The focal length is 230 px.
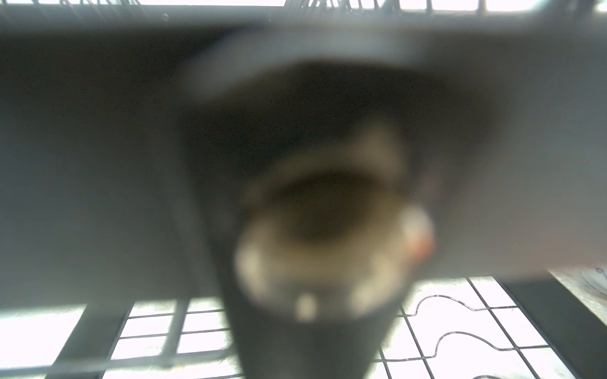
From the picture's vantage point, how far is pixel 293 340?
67mm

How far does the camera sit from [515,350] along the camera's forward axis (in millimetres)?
234

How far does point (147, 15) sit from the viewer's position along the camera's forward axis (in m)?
0.040

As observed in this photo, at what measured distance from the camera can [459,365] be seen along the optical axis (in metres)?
0.220

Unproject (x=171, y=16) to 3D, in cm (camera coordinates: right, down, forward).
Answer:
(-2.3, -2.8, 4.0)

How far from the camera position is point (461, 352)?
22.9cm

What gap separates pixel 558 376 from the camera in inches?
8.62

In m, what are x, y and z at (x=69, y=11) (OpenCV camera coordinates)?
(-0.040, -0.028, 0.039)

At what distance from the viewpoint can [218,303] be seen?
6.6 cm

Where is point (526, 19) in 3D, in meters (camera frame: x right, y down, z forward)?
(0.045, -0.032, 0.051)

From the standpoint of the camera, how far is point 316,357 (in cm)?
6.9

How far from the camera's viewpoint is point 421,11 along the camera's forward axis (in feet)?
0.158
